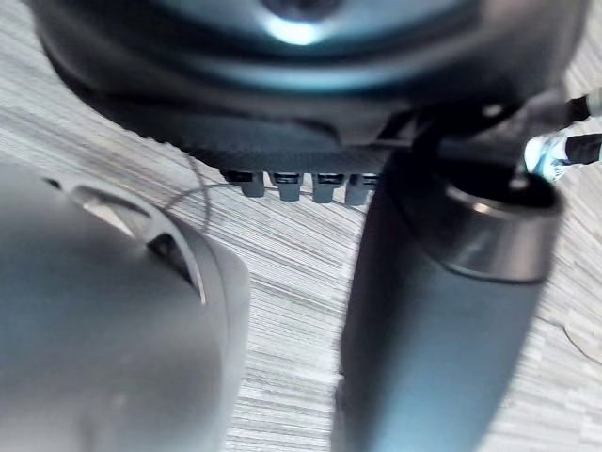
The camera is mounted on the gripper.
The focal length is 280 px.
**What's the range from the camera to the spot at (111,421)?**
124 mm

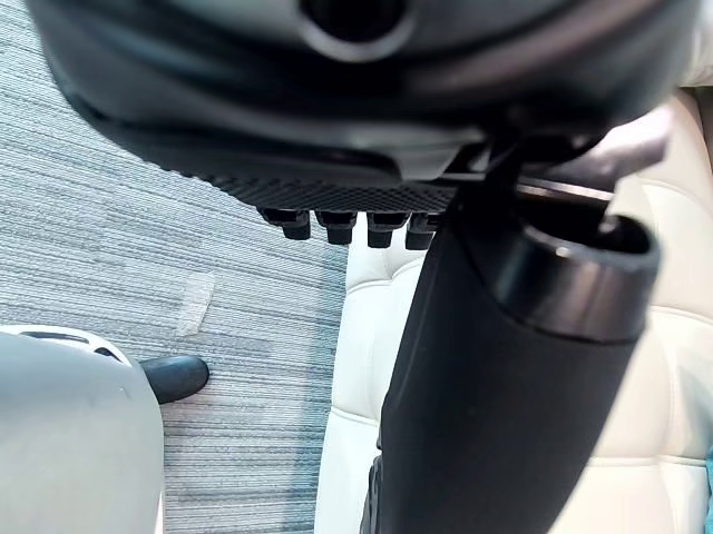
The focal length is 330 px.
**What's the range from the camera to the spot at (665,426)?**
371 mm

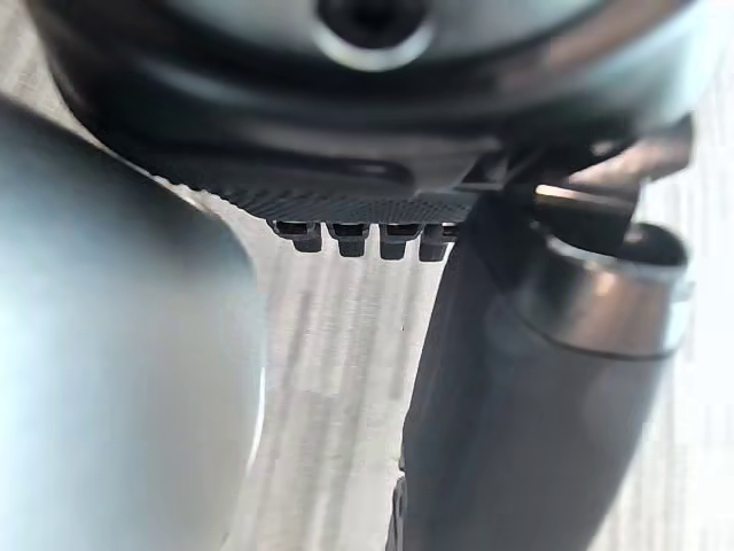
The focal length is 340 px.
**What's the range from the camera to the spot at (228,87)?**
47 mm

